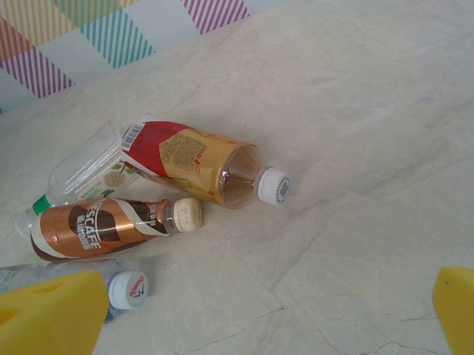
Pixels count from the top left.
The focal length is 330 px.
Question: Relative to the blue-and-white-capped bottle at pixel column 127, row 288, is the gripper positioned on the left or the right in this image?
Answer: Right

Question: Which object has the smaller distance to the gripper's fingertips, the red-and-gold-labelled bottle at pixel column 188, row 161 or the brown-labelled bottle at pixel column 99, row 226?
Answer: The red-and-gold-labelled bottle

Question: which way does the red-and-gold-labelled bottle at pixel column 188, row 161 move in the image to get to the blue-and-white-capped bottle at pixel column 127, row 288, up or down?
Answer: Down

